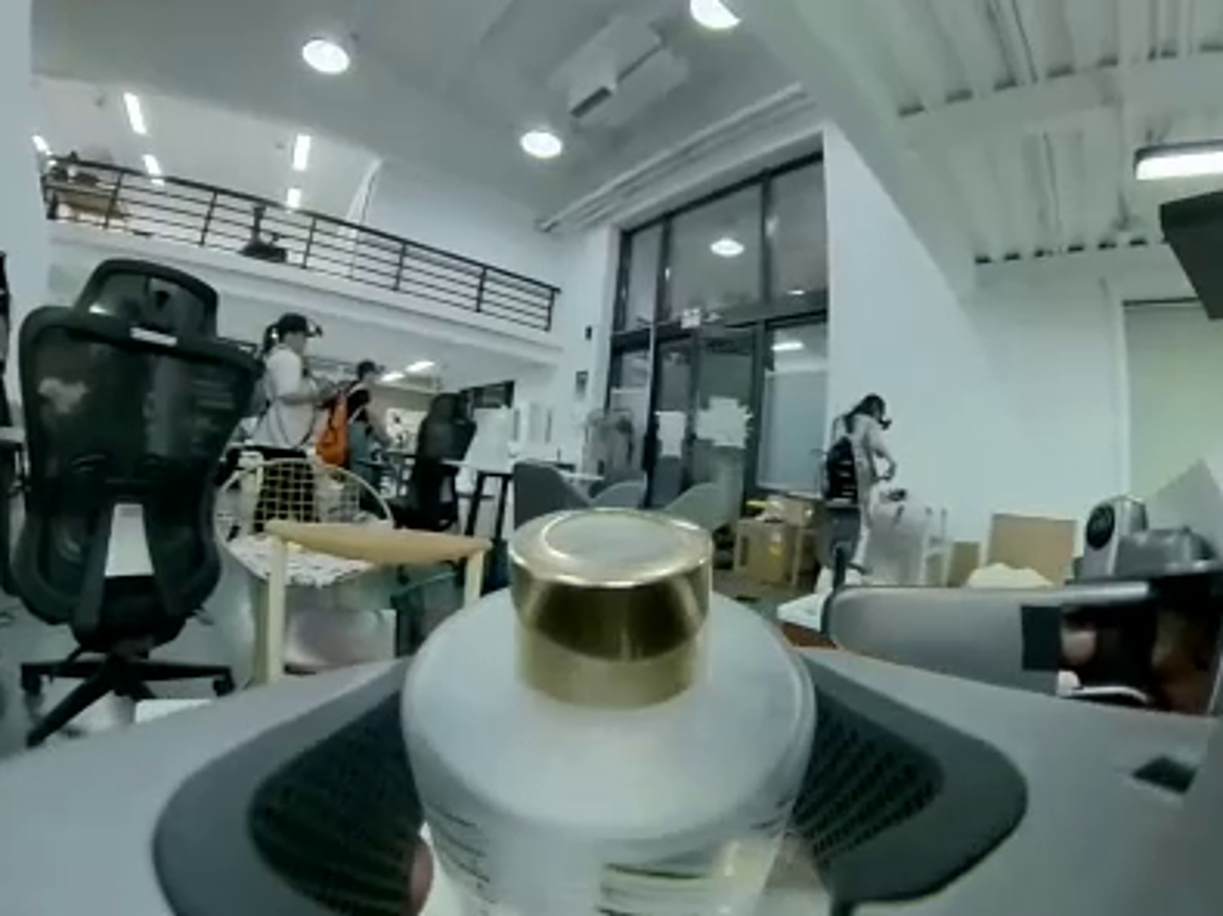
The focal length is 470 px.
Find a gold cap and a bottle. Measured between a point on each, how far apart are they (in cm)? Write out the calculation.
Gold cap: at (608, 589), depth ≈ 5.5 cm
Bottle: at (608, 738), depth ≈ 5.6 cm
Difference in the image plane ≈ 2.2 cm
Depth difference = 5.6 - 5.5 = 0.1 cm
Straight-line distance = sqrt(difference in the image plane^2 + depth difference^2) = sqrt(2.2^2 + 0.1^2) = 2.2 cm
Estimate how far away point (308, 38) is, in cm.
382.2
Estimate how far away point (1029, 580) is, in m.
2.472
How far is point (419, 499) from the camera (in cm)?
262.9
